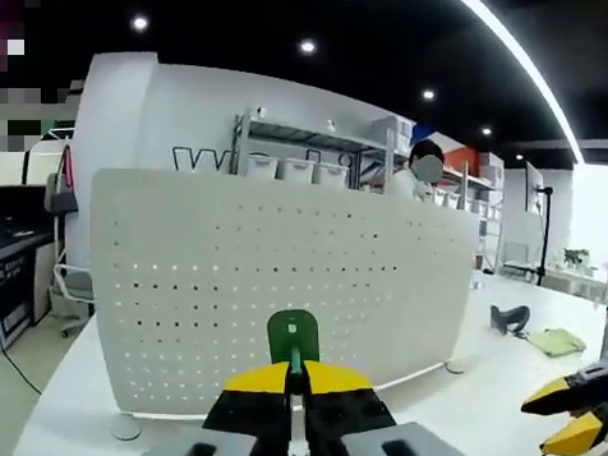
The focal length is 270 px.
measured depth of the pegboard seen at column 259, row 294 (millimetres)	346
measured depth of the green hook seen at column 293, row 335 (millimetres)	118
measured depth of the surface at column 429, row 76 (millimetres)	2776
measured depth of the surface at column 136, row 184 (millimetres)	272
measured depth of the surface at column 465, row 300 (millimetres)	543
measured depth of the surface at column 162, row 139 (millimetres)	2346
